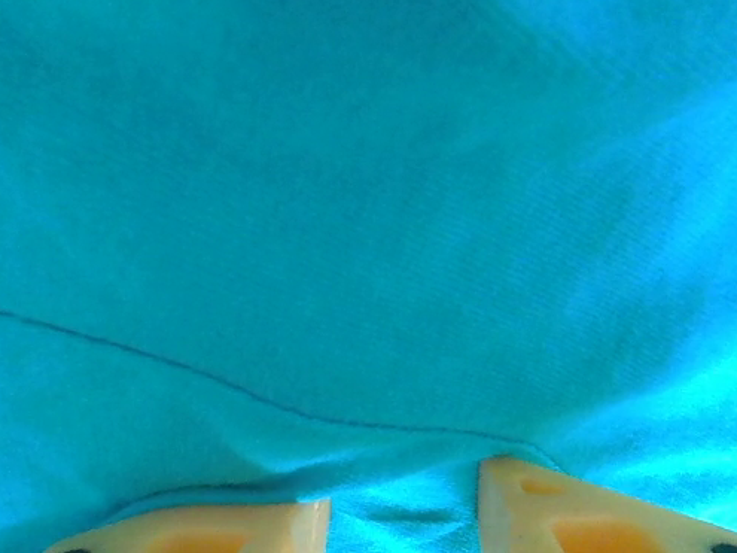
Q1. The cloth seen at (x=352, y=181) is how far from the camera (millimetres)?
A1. Around 65 millimetres

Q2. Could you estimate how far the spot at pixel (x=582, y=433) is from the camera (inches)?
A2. Around 3.3 inches

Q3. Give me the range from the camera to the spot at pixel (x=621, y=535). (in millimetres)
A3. Around 69 millimetres

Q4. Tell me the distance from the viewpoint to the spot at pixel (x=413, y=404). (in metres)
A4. Around 0.079 metres

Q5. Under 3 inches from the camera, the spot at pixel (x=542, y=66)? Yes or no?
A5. Yes

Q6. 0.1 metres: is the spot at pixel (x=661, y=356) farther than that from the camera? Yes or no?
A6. No

